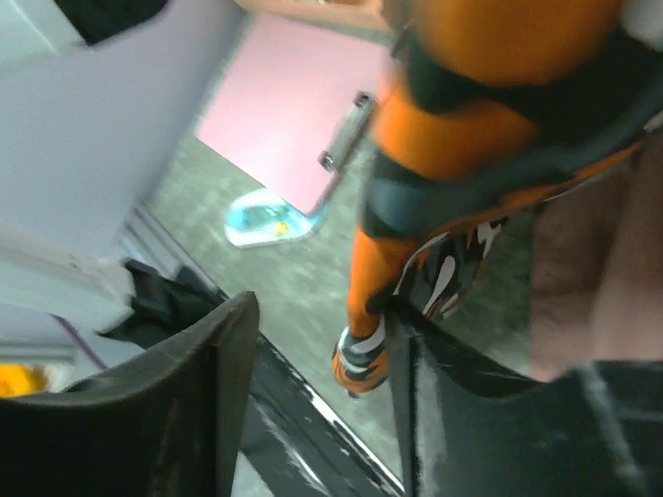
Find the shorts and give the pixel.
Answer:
[473, 124]

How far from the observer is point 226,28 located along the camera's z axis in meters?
0.726

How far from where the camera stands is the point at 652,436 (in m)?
0.030

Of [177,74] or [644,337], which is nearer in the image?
[644,337]

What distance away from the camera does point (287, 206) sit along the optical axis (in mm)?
565

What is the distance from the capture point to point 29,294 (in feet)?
1.321

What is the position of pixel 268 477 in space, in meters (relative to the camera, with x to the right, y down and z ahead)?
(-0.068, 0.250, 0.489)

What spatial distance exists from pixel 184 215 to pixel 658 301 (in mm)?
608

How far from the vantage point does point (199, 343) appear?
0.312 feet

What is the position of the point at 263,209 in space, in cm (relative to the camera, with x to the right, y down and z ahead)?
(-8.9, -5.1, 59.0)

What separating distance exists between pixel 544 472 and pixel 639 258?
12.82 inches

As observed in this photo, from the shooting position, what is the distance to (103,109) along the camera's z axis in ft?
2.199

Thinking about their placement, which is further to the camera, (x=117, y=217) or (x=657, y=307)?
(x=117, y=217)

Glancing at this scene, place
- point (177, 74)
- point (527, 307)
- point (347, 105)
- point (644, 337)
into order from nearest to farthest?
point (644, 337), point (527, 307), point (347, 105), point (177, 74)

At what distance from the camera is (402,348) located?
0.352 ft

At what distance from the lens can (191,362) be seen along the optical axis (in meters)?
0.085

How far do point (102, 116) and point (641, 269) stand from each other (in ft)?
2.300

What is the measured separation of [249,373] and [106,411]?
8.0 cm
